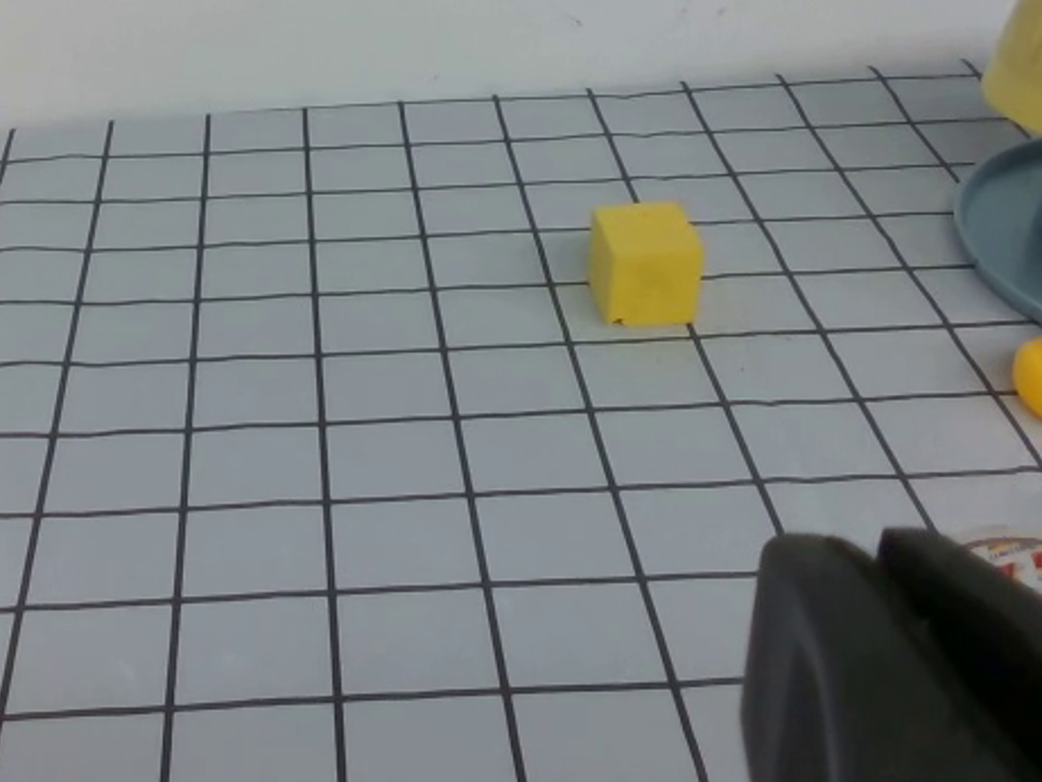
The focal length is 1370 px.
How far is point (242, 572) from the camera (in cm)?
41.9
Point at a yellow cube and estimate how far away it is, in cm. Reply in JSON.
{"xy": [645, 252], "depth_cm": 49.1}
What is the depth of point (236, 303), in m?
0.532
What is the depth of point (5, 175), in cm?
61.6
